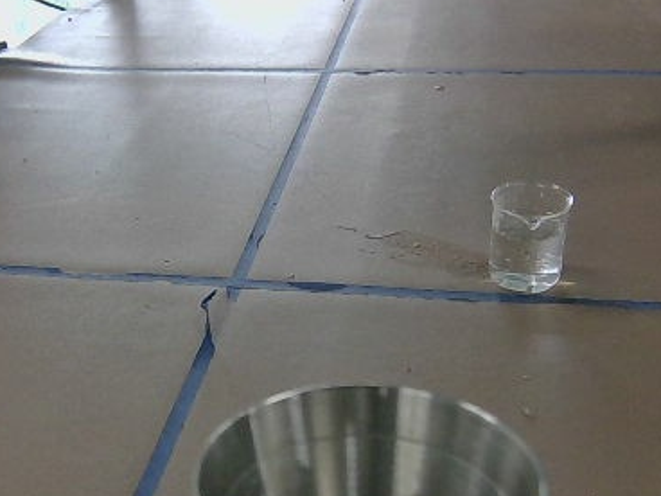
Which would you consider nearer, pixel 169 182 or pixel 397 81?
pixel 169 182

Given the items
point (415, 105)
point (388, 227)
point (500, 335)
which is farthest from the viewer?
point (415, 105)

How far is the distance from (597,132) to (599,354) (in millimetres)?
314

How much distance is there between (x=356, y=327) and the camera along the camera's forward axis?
523 millimetres

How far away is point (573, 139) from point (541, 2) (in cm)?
40.3

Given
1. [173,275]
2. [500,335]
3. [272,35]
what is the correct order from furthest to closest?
[272,35], [173,275], [500,335]

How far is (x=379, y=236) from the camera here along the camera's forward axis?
0.617m

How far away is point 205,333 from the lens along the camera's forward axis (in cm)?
52.5

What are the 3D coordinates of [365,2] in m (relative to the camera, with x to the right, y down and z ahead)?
(0.045, -0.321, 1.117)

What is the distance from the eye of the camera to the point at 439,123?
783 millimetres

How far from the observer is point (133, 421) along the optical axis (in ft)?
1.504

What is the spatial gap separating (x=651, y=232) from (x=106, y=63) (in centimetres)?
63.3

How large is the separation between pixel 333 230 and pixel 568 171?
207mm

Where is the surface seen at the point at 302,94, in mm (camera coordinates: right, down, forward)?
(-29, -156, 860)

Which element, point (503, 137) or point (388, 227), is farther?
point (503, 137)

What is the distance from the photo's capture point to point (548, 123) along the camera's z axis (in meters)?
0.772

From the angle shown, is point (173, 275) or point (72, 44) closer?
point (173, 275)

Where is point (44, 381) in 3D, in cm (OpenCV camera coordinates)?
(-17.1, 8.0, 49.0)

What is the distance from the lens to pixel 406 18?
1.049m

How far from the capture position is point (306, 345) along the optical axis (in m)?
0.511

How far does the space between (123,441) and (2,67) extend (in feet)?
2.180

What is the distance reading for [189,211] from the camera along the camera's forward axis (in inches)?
26.02

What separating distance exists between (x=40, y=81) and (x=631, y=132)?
0.616 m
